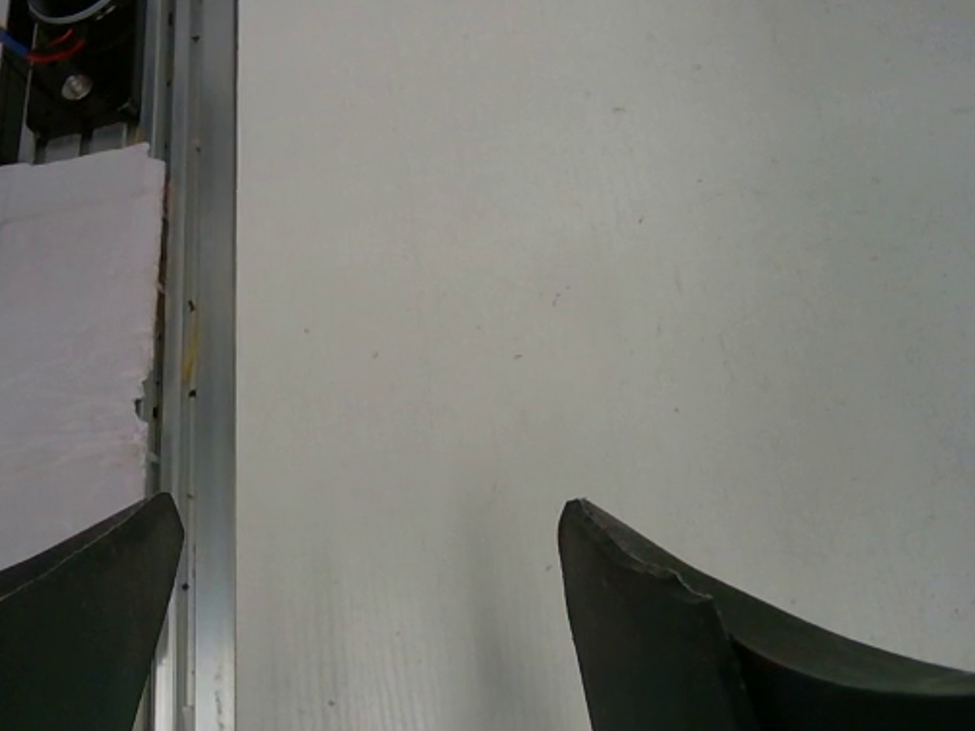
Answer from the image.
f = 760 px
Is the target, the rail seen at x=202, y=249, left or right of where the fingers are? Hmm, left.
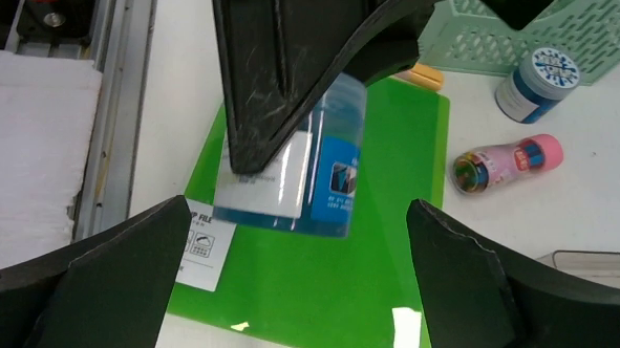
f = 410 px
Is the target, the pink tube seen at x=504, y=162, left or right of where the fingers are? Hmm, right.
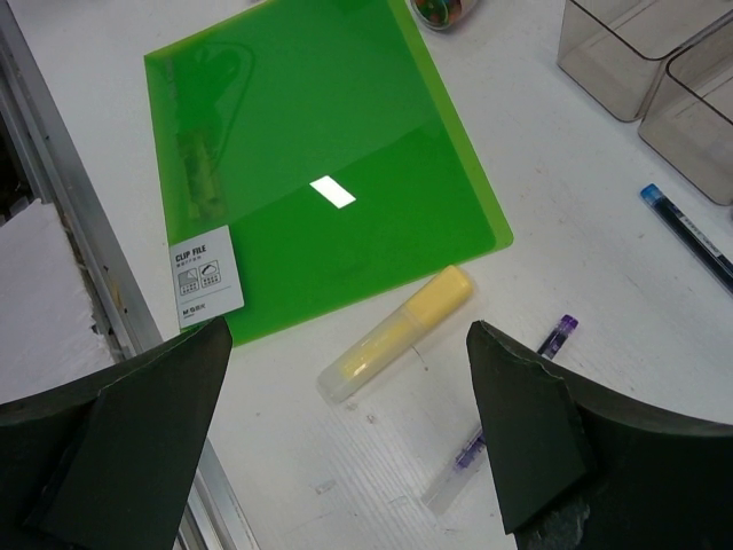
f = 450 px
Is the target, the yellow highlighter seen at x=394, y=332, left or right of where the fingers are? Hmm, right.
